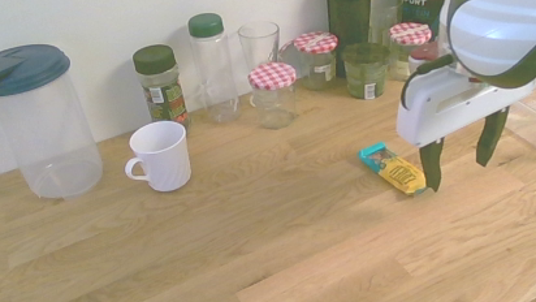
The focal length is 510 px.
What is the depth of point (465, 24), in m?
0.407
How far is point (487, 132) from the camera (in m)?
0.664
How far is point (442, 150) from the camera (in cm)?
61.4
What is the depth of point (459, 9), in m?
0.411
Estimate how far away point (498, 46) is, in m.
0.391
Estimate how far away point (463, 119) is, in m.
0.591
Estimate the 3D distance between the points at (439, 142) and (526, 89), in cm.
13.4
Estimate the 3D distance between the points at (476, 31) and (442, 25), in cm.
15.4
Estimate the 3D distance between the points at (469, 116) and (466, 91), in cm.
3.6
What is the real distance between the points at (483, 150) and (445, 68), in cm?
18.1
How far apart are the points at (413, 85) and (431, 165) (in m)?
0.137
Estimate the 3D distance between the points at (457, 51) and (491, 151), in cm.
28.5
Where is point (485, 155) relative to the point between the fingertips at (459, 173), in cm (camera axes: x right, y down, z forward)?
3.5, -2.4, 0.2
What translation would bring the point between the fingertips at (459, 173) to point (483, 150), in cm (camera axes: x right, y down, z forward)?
3.2, -3.1, 0.3
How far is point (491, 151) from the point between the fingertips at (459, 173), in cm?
5.0
